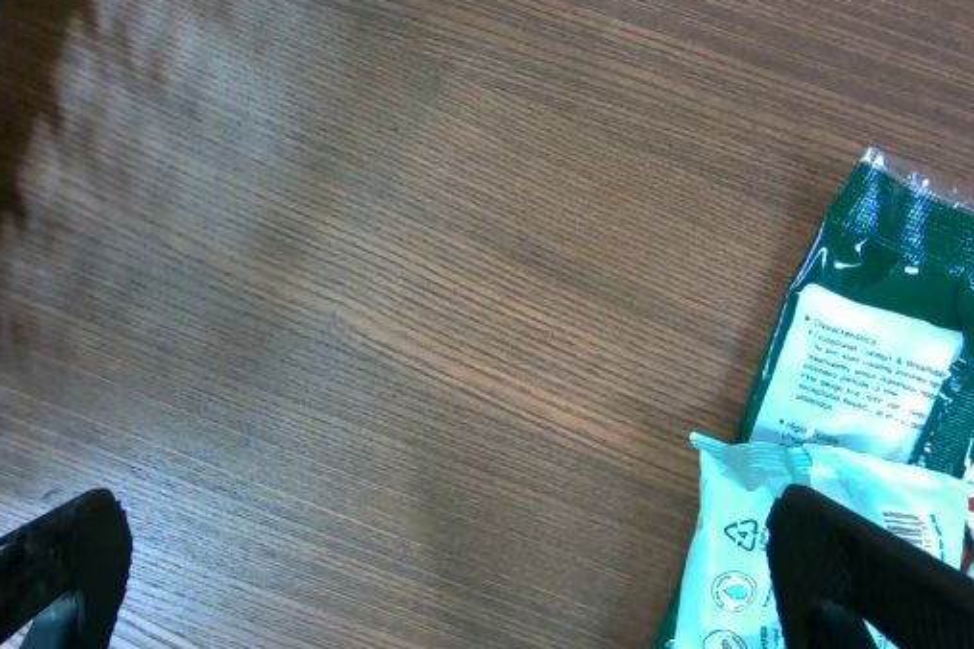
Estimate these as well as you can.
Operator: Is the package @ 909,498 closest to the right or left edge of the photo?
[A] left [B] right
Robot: [B]
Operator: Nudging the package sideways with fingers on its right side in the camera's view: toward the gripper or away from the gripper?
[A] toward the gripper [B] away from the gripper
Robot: [A]
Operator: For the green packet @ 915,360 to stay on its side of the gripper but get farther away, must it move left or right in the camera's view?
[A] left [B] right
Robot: [B]
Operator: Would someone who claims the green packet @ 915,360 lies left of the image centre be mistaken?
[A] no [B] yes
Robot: [B]
